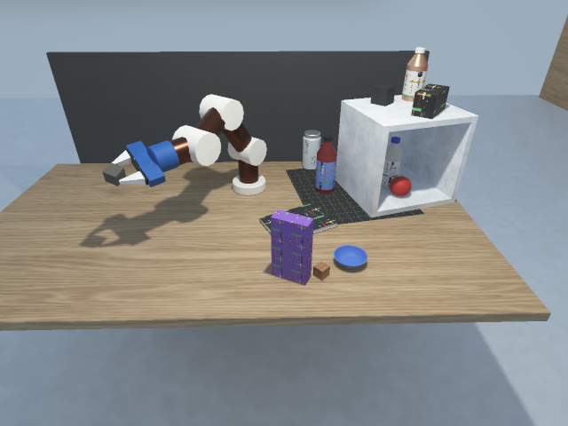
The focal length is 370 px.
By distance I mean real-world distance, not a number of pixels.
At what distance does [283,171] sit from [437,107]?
2.007 ft

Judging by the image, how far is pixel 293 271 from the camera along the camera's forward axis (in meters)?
0.919

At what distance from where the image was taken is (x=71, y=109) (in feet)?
5.310

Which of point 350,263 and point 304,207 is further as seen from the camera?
point 304,207

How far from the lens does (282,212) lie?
2.898ft

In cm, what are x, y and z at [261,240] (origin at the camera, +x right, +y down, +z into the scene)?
(-6.6, 8.1, 108.6)

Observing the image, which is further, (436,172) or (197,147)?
(436,172)

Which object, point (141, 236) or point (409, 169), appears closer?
point (141, 236)

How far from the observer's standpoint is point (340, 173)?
1363 mm

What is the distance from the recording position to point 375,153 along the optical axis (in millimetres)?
1101

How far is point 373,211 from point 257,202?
384mm

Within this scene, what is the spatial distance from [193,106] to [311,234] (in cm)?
101.5

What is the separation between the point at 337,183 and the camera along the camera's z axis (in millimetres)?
1396

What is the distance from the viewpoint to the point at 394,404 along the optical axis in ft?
4.940

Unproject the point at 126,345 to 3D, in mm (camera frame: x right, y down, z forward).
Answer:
(-737, 621, 1748)

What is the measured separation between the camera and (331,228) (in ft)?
3.739

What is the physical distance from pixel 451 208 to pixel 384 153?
13.64 inches
